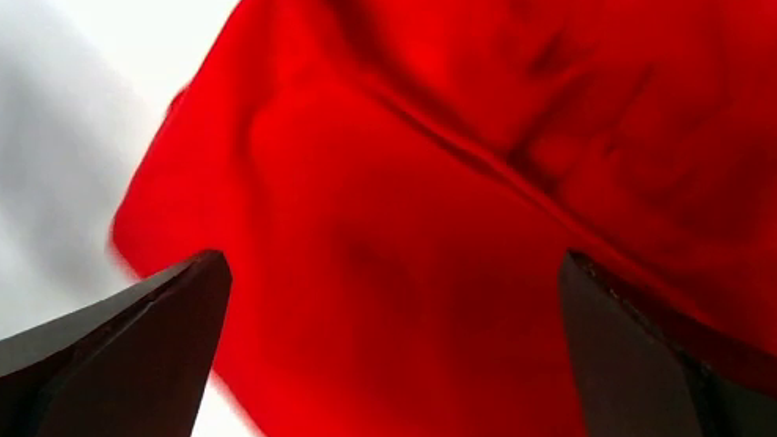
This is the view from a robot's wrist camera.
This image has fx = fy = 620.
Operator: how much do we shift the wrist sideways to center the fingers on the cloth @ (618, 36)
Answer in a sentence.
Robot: Seen from the wrist camera, the cloth @ (618, 36) is offset from the fingertips by 0.058 meters right.
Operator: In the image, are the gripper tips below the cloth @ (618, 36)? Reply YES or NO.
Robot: YES.
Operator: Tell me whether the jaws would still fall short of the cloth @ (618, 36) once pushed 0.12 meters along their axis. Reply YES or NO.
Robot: NO.
